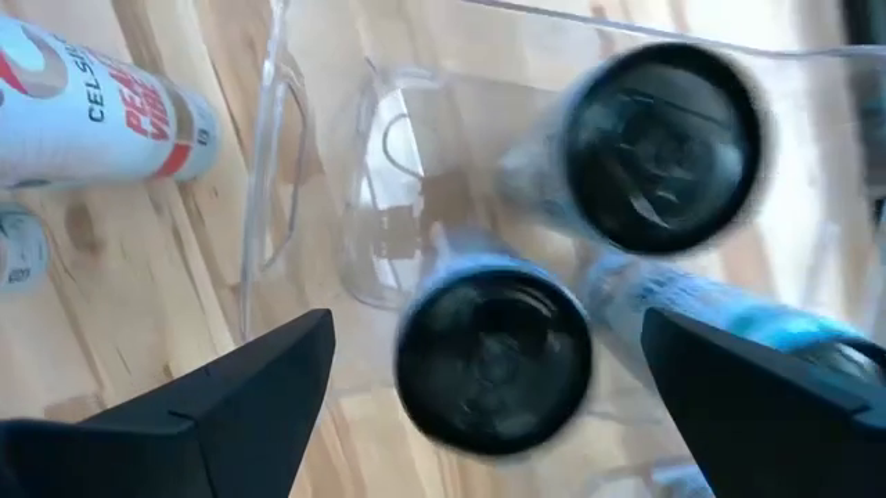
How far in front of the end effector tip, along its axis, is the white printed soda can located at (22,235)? 5.7 inches
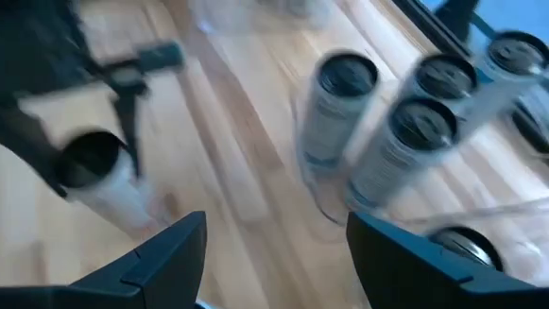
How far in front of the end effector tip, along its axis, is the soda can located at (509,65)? 7.5 inches
